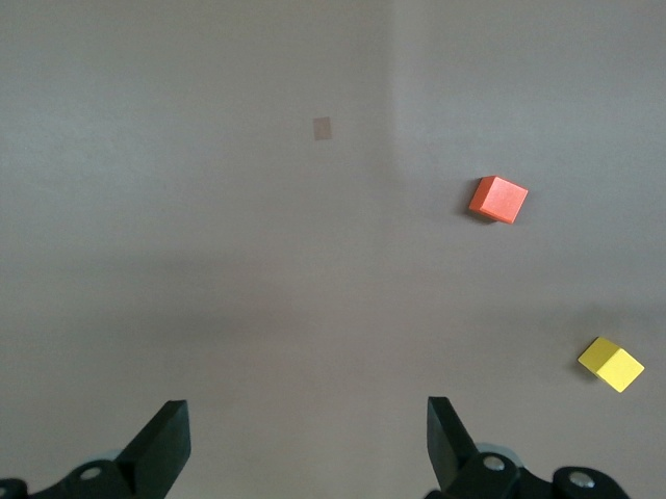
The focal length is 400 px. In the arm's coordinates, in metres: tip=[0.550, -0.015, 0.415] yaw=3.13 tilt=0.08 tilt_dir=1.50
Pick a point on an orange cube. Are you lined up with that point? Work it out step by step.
Orange cube: at (497, 198)
Going straight down, the gripper lands at: (330, 248)
Offset right in the picture: about 0.221 m
Offset up in the picture: about 0.070 m
Picture right, in the arm's axes = (cos(yaw), sin(yaw)) = (cos(3.13), sin(3.13)) = (-1.000, 0.012)
Picture up, in the arm's axes = (-sin(yaw), cos(yaw)) = (-0.012, -1.000)
Move = offset right * picture right + offset up * picture up = 0.221 * (-1.000, 0.012) + 0.070 * (-0.012, -1.000) = (-0.222, -0.067) m
Goal = tip + move = (0.550, -0.015) + (-0.222, -0.067) = (0.328, -0.082) m
Distance to move = sqrt((-0.222)^2 + (-0.067)^2) = 0.232 m
Lined up (within 0.02 m)? 0.232 >= 0.02, so no
